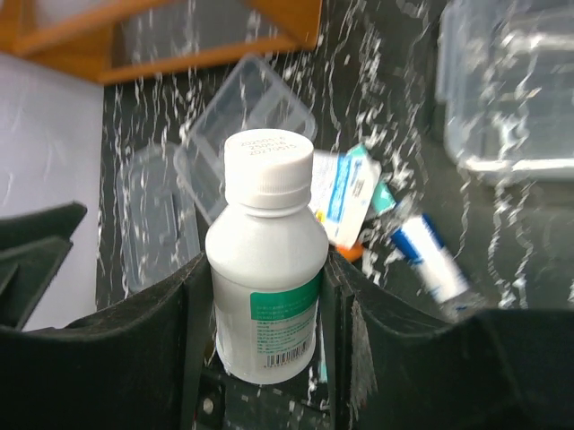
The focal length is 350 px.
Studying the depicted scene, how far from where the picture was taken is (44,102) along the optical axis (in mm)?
638

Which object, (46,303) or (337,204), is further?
(46,303)

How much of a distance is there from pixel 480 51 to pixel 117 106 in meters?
0.62

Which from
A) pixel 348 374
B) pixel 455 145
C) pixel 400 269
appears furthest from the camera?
pixel 400 269

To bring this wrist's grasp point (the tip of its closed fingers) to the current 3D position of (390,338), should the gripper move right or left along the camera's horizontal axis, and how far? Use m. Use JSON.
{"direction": "right", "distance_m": 0.024}

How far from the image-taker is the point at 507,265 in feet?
1.03

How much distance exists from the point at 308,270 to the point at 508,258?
272mm

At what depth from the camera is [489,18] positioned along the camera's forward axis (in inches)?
12.84

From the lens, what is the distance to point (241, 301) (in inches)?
4.86

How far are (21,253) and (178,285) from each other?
21.1 centimetres

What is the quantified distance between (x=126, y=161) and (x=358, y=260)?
0.48m

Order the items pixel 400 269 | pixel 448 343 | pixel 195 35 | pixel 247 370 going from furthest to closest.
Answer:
pixel 195 35
pixel 400 269
pixel 247 370
pixel 448 343

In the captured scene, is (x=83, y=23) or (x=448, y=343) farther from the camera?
(x=83, y=23)

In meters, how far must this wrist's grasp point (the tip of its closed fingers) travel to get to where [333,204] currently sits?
0.24

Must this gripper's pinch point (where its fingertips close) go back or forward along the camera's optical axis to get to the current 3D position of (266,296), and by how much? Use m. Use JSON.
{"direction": "back", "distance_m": 0.030}

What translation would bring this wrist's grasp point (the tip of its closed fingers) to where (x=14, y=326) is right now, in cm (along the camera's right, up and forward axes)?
(-18.6, -6.0, 9.8)

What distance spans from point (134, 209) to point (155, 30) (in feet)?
1.05

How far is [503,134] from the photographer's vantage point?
317 millimetres

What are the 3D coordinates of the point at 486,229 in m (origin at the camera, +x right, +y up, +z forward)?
(0.184, -0.011, 0.323)

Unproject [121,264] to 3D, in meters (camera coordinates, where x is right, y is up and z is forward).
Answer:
(-0.311, -0.087, 0.658)

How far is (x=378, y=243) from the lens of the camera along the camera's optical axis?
1.251 ft

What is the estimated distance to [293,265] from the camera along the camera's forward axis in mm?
117

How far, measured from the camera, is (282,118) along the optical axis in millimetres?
456

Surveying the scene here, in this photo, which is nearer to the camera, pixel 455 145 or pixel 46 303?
pixel 455 145

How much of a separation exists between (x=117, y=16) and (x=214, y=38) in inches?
6.33

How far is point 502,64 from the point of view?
0.32m

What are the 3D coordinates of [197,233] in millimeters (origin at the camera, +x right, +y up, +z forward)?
(-138, -23, 541)
